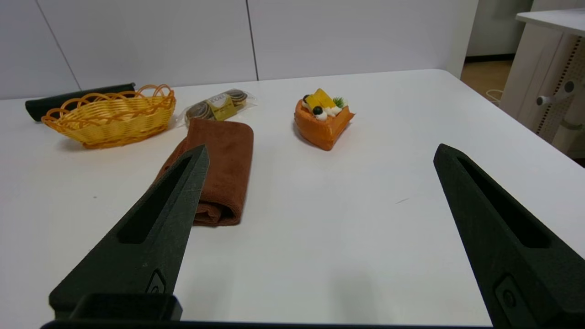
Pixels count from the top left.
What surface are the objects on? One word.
Table
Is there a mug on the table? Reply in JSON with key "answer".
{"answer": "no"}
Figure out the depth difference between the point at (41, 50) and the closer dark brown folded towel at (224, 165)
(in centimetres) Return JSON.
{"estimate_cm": 29.7}
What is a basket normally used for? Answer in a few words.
Holding or carrying things
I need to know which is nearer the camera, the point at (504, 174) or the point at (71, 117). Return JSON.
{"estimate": "point at (504, 174)"}
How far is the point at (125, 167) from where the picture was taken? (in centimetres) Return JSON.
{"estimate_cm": 39.7}
